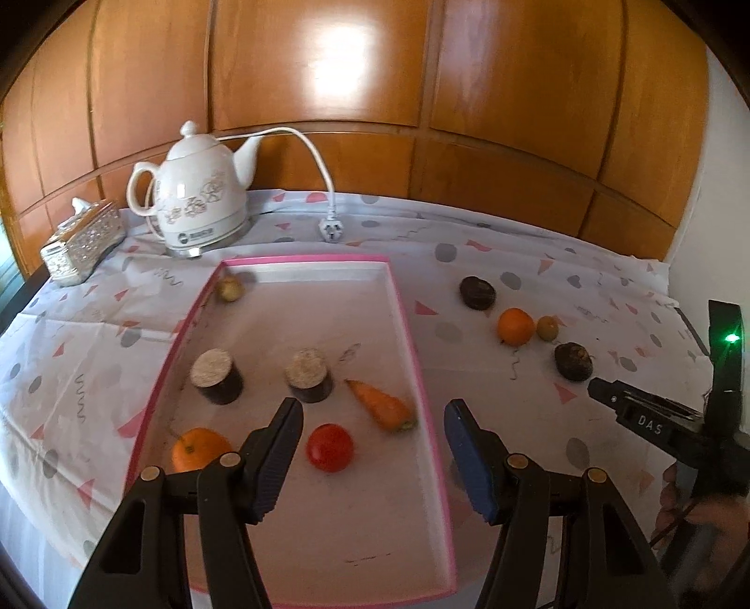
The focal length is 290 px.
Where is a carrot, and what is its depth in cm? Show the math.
Location: (382, 405)
Edges: (372, 419), (385, 392)
Apparent size = √((385 - 372)² + (419 - 392)²) = 30 px
Real size ≈ 2.0 cm
Depth = focal length · real size / apparent size = 290 · 2.0 / 30 = 19.3 cm
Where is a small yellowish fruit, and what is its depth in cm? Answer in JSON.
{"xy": [230, 288], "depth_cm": 26.1}
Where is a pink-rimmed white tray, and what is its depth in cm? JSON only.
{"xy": [402, 330], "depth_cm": 22.7}
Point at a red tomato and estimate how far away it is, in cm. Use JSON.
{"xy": [329, 448], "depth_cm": 15.2}
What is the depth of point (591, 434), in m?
0.19
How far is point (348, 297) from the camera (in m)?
0.29
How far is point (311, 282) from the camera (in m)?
0.30
